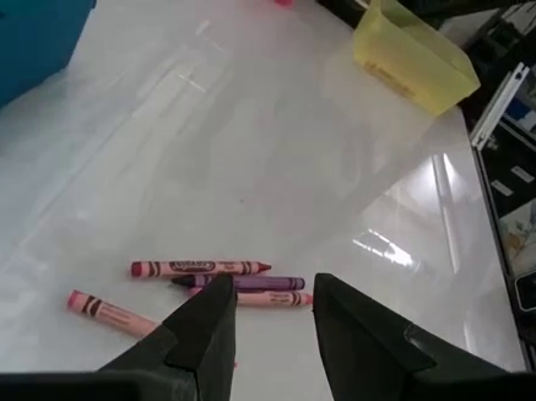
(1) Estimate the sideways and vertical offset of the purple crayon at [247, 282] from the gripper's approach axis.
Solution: The alignment correction needed for the purple crayon at [247, 282] in the gripper frame is 0.2 inches to the left and 2.4 inches down.
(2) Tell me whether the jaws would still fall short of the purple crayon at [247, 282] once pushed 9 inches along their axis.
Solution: no
